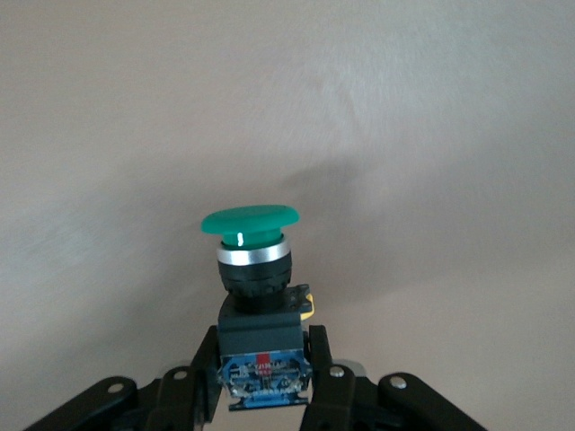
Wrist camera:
Query: Which one is more in the foreground, the spot at (x=555, y=349) or the green push button at (x=248, y=226)?
Result: green push button at (x=248, y=226)
Query: Please compute the straight-line distance between the green push button at (x=248, y=226) and the spot at (x=270, y=157). (Unit: centimetres)
Result: 6.4
Query: What distance is the spot at (x=358, y=245) from the camera at (centimetres)?
Result: 19.6
Query: How much farther from the viewer is the spot at (x=128, y=257) than the spot at (x=210, y=329) (centimetres)?
Result: 4.1
Query: Work out how far the spot at (x=270, y=157) is from the camera's viewpoint. (Unit: centimetres)
Result: 18.6
Query: Estimate how far from the lens the spot at (x=463, y=136) is. (Unit: centimetres)
Result: 18.6
Query: Estimate how far from the lens the spot at (x=63, y=264) is. (Unit: centimetres)
Result: 19.6
Query: How far is the spot at (x=63, y=264) away from the spot at (x=128, y=257) (centimetres)?
Result: 3.8
